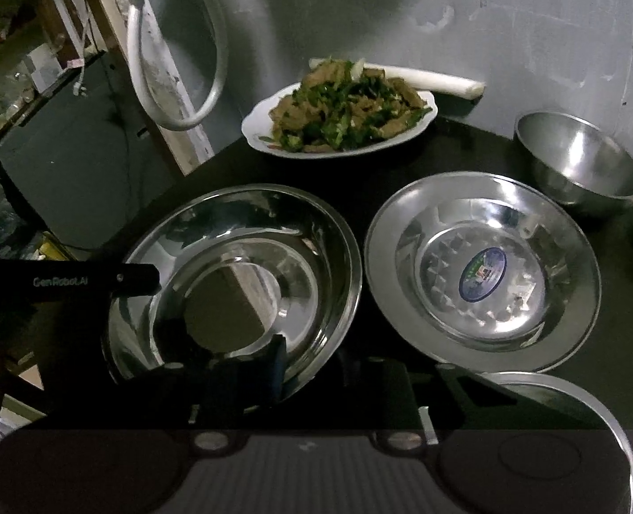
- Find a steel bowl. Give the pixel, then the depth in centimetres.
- [580, 166], 22.1 cm
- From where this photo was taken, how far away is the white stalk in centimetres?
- About 29.4 cm
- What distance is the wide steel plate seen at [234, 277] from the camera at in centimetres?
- About 20.8 cm
